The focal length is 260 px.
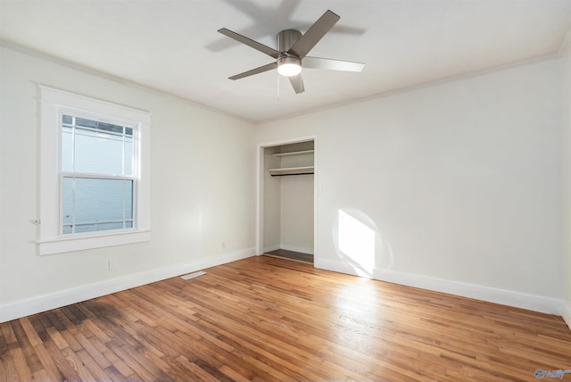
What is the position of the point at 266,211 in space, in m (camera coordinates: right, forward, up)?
(-0.41, 5.53, -0.45)

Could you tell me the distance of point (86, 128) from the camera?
3.10m

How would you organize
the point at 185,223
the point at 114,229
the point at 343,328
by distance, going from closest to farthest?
1. the point at 343,328
2. the point at 114,229
3. the point at 185,223

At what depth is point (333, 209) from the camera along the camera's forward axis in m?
4.26

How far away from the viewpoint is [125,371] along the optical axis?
5.96ft

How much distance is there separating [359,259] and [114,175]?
359 cm

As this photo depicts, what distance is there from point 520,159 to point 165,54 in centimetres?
400

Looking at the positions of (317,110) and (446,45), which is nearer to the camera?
(446,45)

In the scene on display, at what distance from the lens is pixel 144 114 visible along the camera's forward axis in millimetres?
3566

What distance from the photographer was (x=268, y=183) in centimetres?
561

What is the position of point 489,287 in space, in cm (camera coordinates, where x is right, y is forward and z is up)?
(236, 301, -112)

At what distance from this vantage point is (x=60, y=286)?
2838 mm

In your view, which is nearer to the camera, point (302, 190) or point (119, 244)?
point (119, 244)

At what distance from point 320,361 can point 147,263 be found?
9.03 ft

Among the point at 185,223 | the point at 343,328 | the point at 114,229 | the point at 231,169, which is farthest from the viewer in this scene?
the point at 231,169

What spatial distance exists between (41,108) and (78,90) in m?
0.43

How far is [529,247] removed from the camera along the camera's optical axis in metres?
2.81

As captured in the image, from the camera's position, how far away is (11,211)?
100 inches

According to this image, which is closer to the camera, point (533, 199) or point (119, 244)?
point (533, 199)

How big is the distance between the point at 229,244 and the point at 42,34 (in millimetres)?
3610

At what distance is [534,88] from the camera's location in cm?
280

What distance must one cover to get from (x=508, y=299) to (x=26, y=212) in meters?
5.21

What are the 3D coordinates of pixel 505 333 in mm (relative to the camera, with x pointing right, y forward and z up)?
(1965, 2326, -1271)
